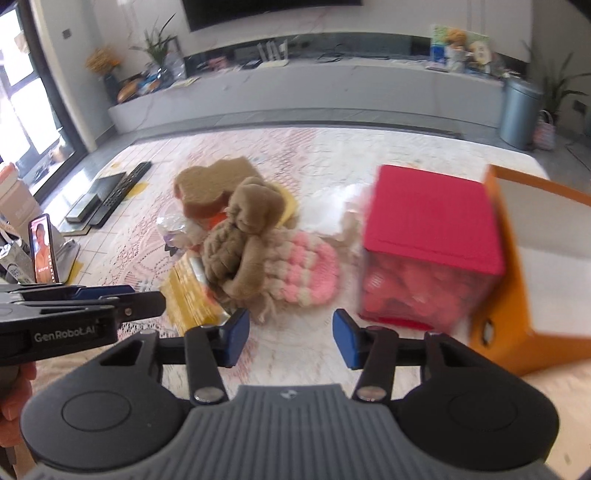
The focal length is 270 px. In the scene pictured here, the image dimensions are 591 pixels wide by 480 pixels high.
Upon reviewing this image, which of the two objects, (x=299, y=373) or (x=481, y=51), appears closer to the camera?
(x=299, y=373)

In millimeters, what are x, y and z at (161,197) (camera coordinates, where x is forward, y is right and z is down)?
(503, -258, -106)

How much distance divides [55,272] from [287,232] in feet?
1.388

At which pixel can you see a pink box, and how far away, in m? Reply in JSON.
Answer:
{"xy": [432, 214], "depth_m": 0.215}

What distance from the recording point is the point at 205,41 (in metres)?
1.577

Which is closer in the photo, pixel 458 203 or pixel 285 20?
pixel 458 203

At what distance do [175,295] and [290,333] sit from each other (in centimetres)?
14.0

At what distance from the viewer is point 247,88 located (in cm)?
161.4

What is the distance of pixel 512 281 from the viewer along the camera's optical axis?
0.176 metres

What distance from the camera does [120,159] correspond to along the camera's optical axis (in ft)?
2.270

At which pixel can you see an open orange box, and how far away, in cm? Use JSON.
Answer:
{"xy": [525, 295], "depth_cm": 15.2}

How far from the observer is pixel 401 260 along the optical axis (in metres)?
0.211

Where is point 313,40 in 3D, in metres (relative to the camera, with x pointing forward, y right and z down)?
(1.470, 0.143, -1.409)

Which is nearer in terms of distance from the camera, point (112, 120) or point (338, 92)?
point (338, 92)

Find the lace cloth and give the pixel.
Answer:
(296,355)

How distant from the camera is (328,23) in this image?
133.6 cm

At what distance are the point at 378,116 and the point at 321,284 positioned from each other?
1.525m

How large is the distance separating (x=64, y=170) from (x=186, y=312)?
9.193ft

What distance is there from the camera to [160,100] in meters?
1.810

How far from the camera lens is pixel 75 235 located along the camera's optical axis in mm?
489
